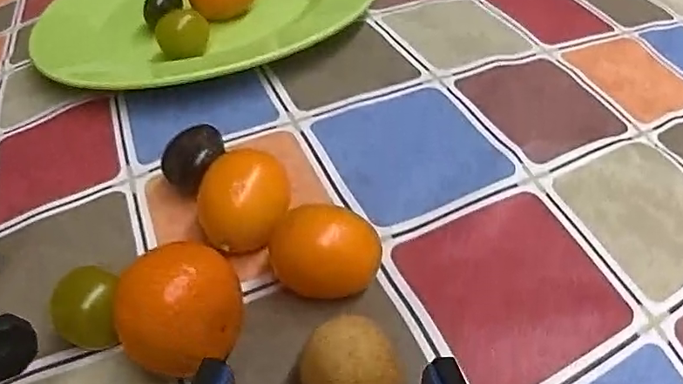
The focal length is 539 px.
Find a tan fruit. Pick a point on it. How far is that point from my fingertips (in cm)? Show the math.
Where the fingertips would meet: at (332, 374), depth ≈ 12.9 cm
Tan fruit: at (349, 367), depth ≈ 13.4 cm
Ahead = object depth - fingertip depth = 13.4 - 12.9 = 0.5 cm
Right of the fingertips ≈ 0.4 cm
Down from the fingertips ≈ 0.0 cm
Distance = sqrt(ahead^2 + right^2 + down^2) = sqrt(0.5^2 + 0.4^2 + 0.0^2) = 0.6 cm
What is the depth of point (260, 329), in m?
0.169
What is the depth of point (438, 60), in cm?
26.6
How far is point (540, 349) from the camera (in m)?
0.159
